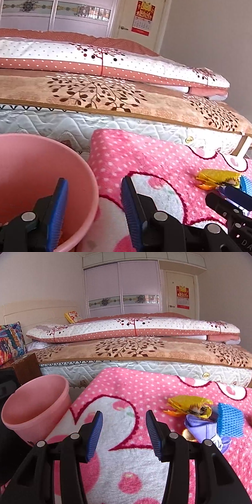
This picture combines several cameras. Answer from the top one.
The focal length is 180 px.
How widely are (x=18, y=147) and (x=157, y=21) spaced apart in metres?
3.74

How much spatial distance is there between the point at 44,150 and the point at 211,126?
2.361ft

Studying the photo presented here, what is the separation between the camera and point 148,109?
0.64m

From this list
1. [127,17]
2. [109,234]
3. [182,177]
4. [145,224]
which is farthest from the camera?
[127,17]

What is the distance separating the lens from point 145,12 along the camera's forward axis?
120.36 inches

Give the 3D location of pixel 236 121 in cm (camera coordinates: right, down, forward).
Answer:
(61.7, -2.9, 87.9)

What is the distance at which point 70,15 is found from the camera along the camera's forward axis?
222.7cm

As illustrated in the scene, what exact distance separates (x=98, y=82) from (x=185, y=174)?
1.637ft

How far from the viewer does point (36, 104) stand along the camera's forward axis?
0.49m

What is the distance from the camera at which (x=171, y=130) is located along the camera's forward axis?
0.72 metres

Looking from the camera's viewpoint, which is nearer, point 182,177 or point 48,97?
point 182,177

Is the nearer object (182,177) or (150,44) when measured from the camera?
(182,177)

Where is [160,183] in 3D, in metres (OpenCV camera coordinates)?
(0.064, 0.100, 0.311)

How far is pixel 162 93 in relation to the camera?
0.81 metres

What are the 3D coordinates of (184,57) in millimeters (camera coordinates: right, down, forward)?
(1016, -1142, 2804)

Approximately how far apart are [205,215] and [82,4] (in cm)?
282.3

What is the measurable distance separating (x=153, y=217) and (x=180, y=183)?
0.27 meters

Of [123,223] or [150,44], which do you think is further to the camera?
[150,44]

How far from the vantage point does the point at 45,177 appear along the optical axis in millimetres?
290

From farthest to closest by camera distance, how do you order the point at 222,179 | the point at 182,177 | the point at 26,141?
the point at 182,177, the point at 222,179, the point at 26,141

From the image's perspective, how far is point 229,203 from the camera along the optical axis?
0.557 feet

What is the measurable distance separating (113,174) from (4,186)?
8.26 inches

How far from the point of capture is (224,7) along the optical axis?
1.88 meters
